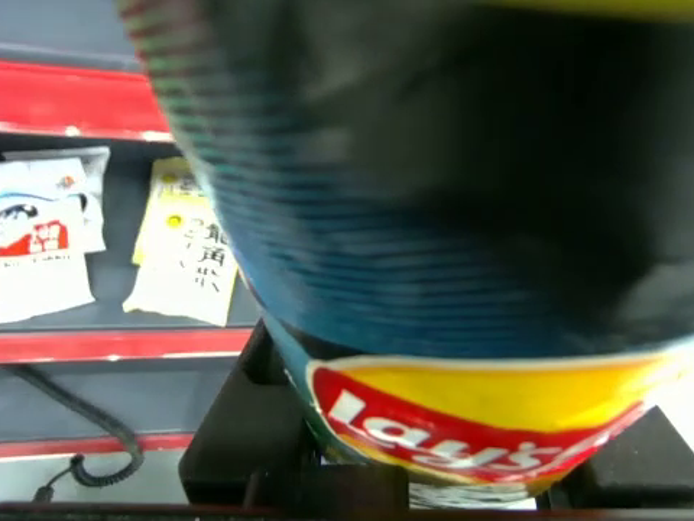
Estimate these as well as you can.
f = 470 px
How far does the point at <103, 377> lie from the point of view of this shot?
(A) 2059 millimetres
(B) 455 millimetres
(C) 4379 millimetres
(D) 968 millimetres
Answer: D
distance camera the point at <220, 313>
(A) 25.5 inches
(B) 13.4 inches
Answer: A
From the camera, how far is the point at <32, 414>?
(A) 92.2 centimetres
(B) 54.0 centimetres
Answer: A
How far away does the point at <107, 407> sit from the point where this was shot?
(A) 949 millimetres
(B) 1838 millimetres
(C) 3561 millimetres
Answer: A
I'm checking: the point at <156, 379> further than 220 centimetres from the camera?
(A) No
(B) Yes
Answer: A
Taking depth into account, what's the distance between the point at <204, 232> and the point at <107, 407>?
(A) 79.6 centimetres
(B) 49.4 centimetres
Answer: B
